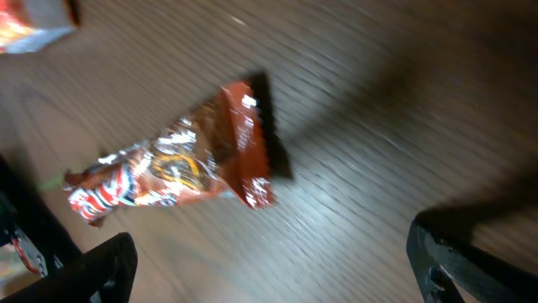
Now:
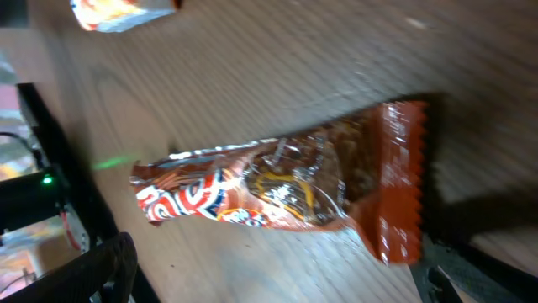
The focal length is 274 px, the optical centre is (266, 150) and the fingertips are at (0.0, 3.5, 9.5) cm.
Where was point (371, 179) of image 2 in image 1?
[229, 145]
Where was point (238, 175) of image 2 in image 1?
[139, 162]
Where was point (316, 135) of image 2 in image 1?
[187, 118]
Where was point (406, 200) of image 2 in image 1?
[256, 157]
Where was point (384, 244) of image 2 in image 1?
[249, 195]
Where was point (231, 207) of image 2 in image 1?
[143, 191]
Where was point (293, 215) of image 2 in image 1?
[188, 186]
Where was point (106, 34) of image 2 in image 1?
[21, 55]
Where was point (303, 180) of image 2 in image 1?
[187, 156]
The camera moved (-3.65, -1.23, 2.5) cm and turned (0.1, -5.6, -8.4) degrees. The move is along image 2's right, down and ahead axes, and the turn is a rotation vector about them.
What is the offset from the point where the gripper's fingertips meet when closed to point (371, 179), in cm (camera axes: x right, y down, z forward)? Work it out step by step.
In image 1: (229, 145)
Lens distortion: small
Corrected for the turn = (229, 145) rotated by (-0.1, 5.6, 8.4) degrees = (257, 142)
Parallax in x = 257 - 371 = -114 px
Pixels from centre = 257 - 266 = -9 px
Depth = (focal length * move right - pixels from centre * move ahead) / parallax = (274 * (-3.65) - (-9) * 2.5) / (-114) = (-1000.1 - (-22.5)) / (-114) = -977.6 / (-114) = 8.6 cm
Right of the camera = (x - centre x) * depth / focal length = (371 - 266) * 8.6 / 274 = 3.3 cm
Down from the camera = (y - centre y) * depth / focal length = (179 - 150) * 8.6 / 274 = 0.9 cm
From the fingertips = (right, down, depth) - fingertips = (3.3, 0.9, 8.6) - (0.0, 3.5, 9.5) = (3.3, -2.6, -0.9) cm
Would the fingertips close on that exact spot? no
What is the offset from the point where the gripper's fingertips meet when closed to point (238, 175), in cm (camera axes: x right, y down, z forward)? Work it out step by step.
In image 1: (139, 162)
Lens distortion: small
Corrected for the turn = (139, 162) rotated by (-0.1, 5.6, 8.4) degrees = (170, 146)
Parallax in x = 170 - 238 = -68 px
Pixels from centre = 170 - 266 = -96 px
Depth = (focal length * move right - pixels from centre * move ahead) / parallax = (274 * (-3.65) - (-96) * 2.5) / (-68) = (-1000.1 - (-240)) / (-68) = -760.1 / (-68) = 11.2 cm
Right of the camera = (x - centre x) * depth / focal length = (238 - 266) * 11.2 / 274 = -1.1 cm
Down from the camera = (y - centre y) * depth / focal length = (175 - 150) * 11.2 / 274 = 1.0 cm
From the fingertips = (right, down, depth) - fingertips = (-1.1, 1.0, 11.2) - (0.0, 3.5, 9.5) = (-1.1, -2.5, 1.7) cm
Would the fingertips close on that exact spot? no
